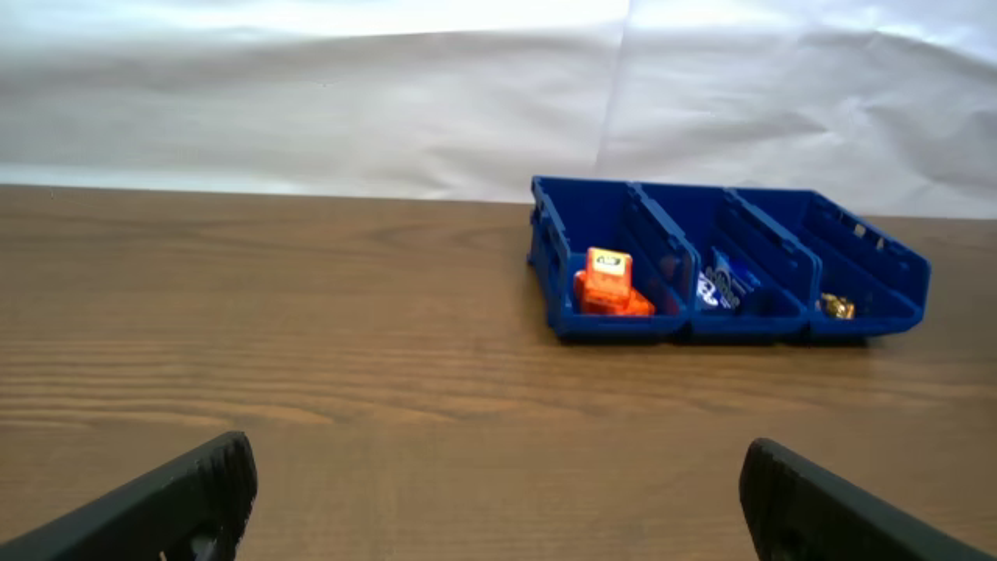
How far does the hand have to reach forward to get level with the tray at [625, 324]?
Roughly 10 inches ahead of the tips.
Sideways distance, fingertips to the tray at [625, 324]?
3 inches right.
